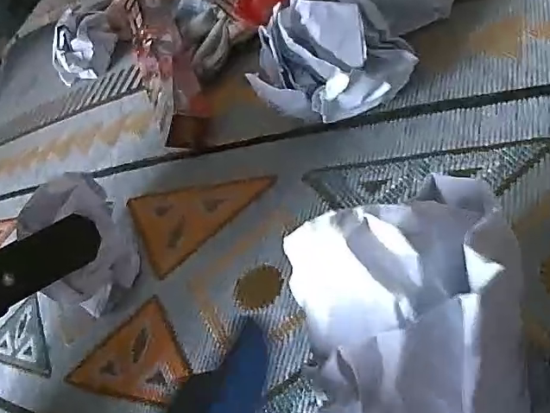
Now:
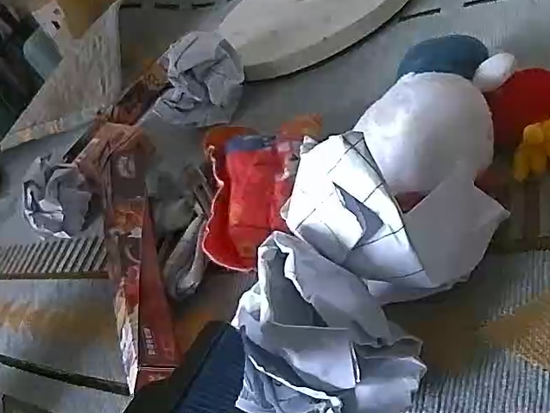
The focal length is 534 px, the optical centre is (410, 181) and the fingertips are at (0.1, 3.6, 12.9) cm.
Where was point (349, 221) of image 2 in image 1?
out of view
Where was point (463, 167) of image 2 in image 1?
out of view
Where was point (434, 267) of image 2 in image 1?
out of view
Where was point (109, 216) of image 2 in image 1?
[139, 37]
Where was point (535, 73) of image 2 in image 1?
out of view
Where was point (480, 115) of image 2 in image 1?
out of view
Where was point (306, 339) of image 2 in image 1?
[324, 16]
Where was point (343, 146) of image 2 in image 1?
out of view
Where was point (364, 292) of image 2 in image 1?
[369, 0]
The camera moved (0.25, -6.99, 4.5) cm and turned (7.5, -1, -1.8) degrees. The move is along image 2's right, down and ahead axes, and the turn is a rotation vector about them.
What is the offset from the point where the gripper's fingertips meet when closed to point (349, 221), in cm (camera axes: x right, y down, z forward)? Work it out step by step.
Match in image 1: out of view, so can't triangulate
Estimated depth ≈ 13.7 cm
Right of the camera = (x - centre x) * depth / focal length = (349 - 410) * 13.7 / 534 = -1.6 cm
Down from the camera = (y - centre y) * depth / focal length = (221 - 181) * 13.7 / 534 = 1.0 cm
Offset = (right, down, depth) - fingertips = (-1.6, 1.0, 13.7) - (0.1, 3.6, 12.9) = (-1.7, -2.6, 0.8) cm
Between the fingers? no
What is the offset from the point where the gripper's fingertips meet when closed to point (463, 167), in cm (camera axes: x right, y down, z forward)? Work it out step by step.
Match in image 1: out of view, so can't triangulate
Estimated depth ≈ 16.2 cm
Right of the camera = (x - centre x) * depth / focal length = (463 - 410) * 16.2 / 534 = 1.6 cm
Down from the camera = (y - centre y) * depth / focal length = (167 - 181) * 16.2 / 534 = -0.4 cm
Offset = (right, down, depth) - fingertips = (1.6, -0.4, 16.2) - (0.1, 3.6, 12.9) = (1.5, -4.0, 3.3) cm
Between the fingers? no
